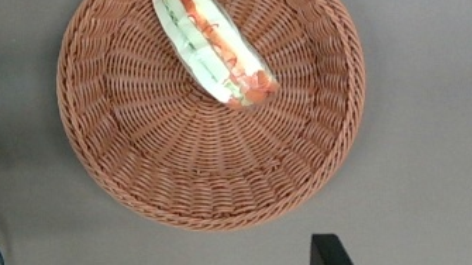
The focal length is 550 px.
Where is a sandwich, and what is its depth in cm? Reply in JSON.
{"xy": [214, 40], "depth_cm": 47.0}
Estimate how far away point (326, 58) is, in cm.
54.6
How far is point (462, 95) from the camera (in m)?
0.584
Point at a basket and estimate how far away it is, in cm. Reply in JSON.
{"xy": [190, 181], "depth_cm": 58.8}
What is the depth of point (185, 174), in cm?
59.1
